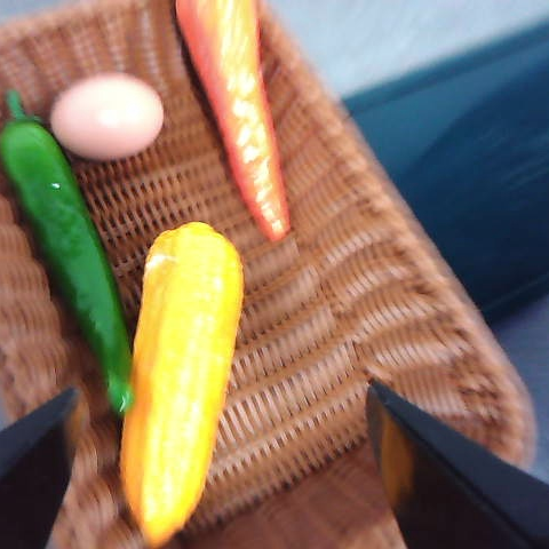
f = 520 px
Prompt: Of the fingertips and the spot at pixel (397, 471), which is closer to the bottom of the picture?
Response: The spot at pixel (397, 471) is nearer the bottom of the picture than the fingertips.

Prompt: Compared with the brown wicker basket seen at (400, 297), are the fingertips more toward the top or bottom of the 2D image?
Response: The fingertips are closer to the bottom edge than the brown wicker basket seen at (400, 297).

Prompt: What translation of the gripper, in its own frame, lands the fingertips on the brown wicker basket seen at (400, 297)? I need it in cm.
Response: In the end effector's own frame, reaching the brown wicker basket seen at (400, 297) takes a move of 8.4 centimetres to the right, 2.8 centimetres down and 12.8 centimetres forward.

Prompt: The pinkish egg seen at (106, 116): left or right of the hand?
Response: The pinkish egg seen at (106, 116) lies to the gripper's left.

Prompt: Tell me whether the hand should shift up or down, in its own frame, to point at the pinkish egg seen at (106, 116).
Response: In the gripper frame, pointing straight at the pinkish egg seen at (106, 116) requires the gripper to move up.

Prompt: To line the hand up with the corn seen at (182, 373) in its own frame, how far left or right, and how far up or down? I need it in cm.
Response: The alignment correction needed for the corn seen at (182, 373) in the gripper's own frame is 2.0 centimetres to the left and 4.7 centimetres down.

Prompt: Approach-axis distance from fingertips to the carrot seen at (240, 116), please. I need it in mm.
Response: Along the gripper's pointing direction, the carrot seen at (240, 116) lies ahead of the fingertips by 178 millimetres.

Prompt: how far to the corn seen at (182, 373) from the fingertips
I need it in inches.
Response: Measured from the fingertips, the corn seen at (182, 373) is 4.0 inches away.

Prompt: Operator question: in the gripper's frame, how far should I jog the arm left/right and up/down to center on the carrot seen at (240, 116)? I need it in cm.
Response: The in-plane displacement from the gripper axis to the carrot seen at (240, 116) amounts to 0.7 centimetres to the right and 5.4 centimetres up.

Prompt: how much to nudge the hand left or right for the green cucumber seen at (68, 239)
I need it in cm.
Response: The horizontal offset in the image from the tool tip to the green cucumber seen at (68, 239) is 7.9 centimetres to the left.

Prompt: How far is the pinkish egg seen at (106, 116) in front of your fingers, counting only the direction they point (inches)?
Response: Counting only the direction the gripper points, the pinkish egg seen at (106, 116) is ahead of the jaw tips by 6.9 inches.

